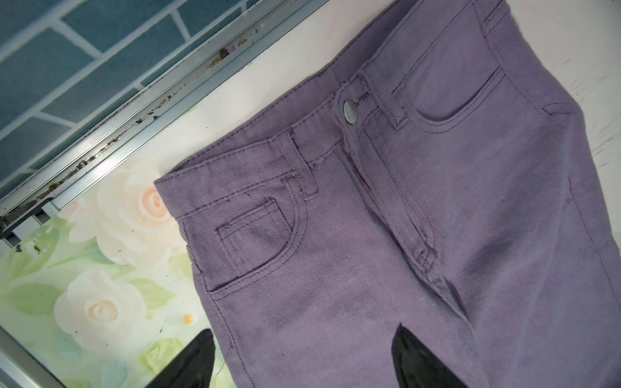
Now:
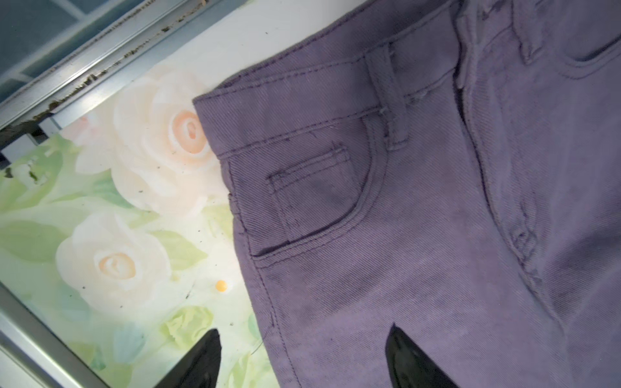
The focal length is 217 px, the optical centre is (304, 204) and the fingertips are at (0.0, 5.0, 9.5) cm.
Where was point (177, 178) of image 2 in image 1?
[147, 237]
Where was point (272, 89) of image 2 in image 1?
[212, 167]
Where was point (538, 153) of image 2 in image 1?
[422, 189]
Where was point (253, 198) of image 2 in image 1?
[205, 246]
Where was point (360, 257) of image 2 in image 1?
[296, 283]
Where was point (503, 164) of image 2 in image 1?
[395, 200]
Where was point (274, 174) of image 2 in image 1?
[220, 226]
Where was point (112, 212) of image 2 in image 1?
[98, 269]
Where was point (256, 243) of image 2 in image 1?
[210, 281]
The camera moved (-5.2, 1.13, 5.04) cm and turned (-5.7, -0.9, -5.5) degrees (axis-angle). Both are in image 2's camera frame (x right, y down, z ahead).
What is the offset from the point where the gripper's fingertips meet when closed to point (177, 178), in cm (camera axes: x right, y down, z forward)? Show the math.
Same point in image 1: (147, 237)
Lens distortion: small
With the camera's turn undone = (147, 237) rotated by (5.7, 0.9, 5.5) degrees = (152, 200)
Shift in x = 152 - 177 = -25 px
Pixels from centre = 152 - 304 = -152 px
Depth = (focal length * move right - pixels from centre * move ahead) / shift = (217 * (-5.2) - (-152) * 5.04) / (-25) = (-1128.4 - (-766.08)) / (-25) = -362.32 / (-25) = 14.5 cm
Right of the camera ≈ -8.4 cm
Down from the camera ≈ -1.6 cm
Offset = (right, down, depth) - fingertips = (-8.4, -1.6, 14.5) - (0.0, 5.0, 9.5) = (-8.4, -6.6, 5.0) cm
Would the fingertips close on that exact spot? no
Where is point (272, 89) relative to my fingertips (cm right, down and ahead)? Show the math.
Same point in image 1: (212, 167)
Lens distortion: small
With the camera's turn undone = (212, 167) rotated by (5.7, 0.9, 5.5) degrees = (219, 136)
Shift in x = 219 - 272 = -53 px
Pixels from centre = 219 - 304 = -85 px
Depth = (focal length * move right - pixels from centre * move ahead) / shift = (217 * (-5.2) - (-85) * 5.04) / (-53) = (-1128.4 - (-428.4)) / (-53) = -700 / (-53) = 13.2 cm
Right of the camera ≈ -2.0 cm
Down from the camera ≈ -6.6 cm
Offset = (right, down, depth) - fingertips = (-2.0, -6.6, 13.2) - (0.0, 5.0, 9.5) = (-2.0, -11.6, 3.7) cm
Would the fingertips close on that exact spot? no
